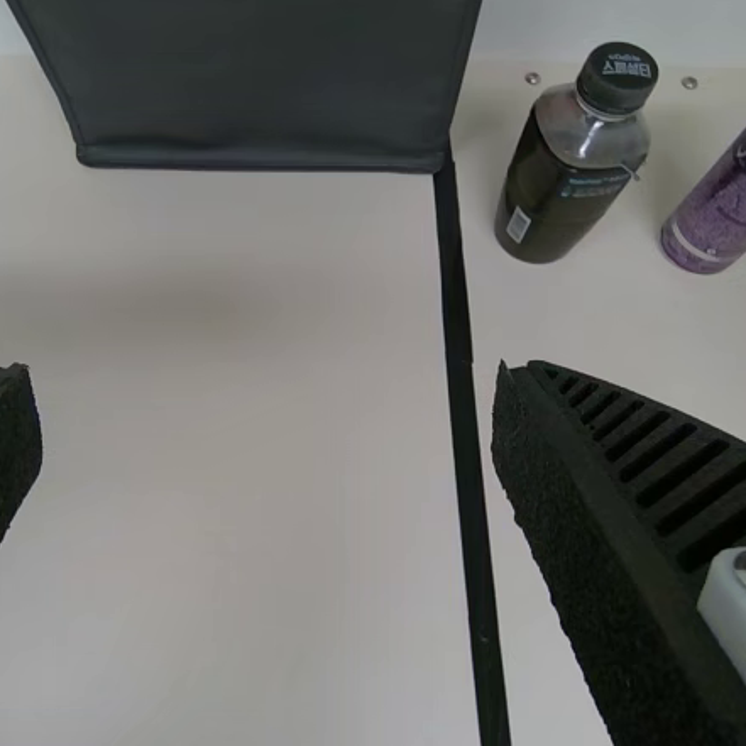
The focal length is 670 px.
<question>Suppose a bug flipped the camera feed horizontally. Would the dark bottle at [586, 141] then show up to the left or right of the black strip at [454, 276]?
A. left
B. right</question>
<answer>A.</answer>
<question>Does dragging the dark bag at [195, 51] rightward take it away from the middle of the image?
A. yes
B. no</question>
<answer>B.</answer>
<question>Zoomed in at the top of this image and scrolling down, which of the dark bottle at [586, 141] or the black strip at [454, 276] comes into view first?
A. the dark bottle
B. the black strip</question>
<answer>A.</answer>
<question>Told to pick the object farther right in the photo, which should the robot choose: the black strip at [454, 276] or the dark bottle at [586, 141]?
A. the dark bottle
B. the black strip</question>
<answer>A.</answer>
